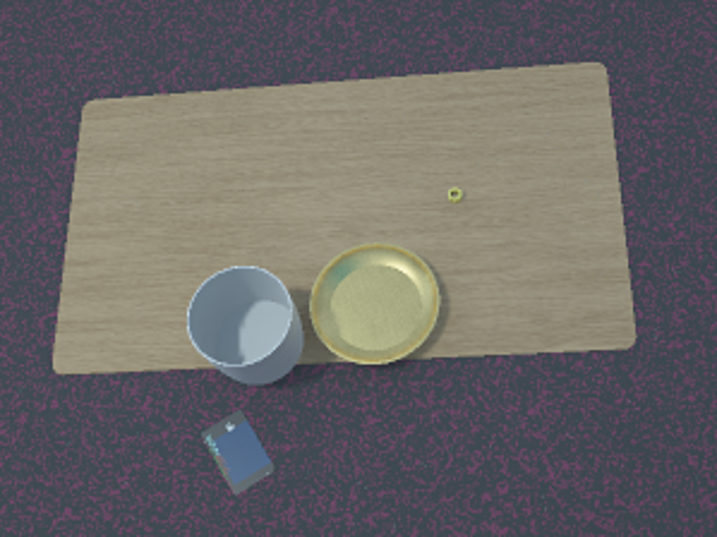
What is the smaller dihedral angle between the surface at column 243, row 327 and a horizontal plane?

0 degrees

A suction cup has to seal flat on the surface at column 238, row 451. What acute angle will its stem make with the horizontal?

90 degrees

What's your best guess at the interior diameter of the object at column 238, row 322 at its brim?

114 mm

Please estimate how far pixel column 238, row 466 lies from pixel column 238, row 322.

173 mm

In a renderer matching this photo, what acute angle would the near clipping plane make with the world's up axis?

65 degrees

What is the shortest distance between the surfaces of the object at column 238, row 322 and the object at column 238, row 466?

31 mm

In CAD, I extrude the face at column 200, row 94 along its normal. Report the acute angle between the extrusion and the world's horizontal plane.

87 degrees

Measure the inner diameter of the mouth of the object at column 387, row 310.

147 mm

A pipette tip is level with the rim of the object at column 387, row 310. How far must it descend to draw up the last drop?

16 mm

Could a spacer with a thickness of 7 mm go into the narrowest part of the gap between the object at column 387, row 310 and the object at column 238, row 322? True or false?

true

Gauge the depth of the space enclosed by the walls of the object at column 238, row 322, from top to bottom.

87 mm

